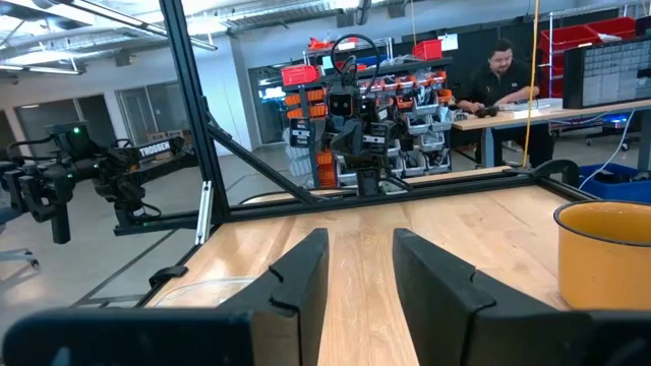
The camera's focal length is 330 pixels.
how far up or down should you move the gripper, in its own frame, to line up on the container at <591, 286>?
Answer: down 14.5 cm
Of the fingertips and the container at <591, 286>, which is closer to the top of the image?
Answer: the fingertips
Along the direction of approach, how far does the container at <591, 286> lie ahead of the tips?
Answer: 16.4 cm
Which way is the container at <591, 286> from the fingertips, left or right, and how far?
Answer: right 24.3 cm
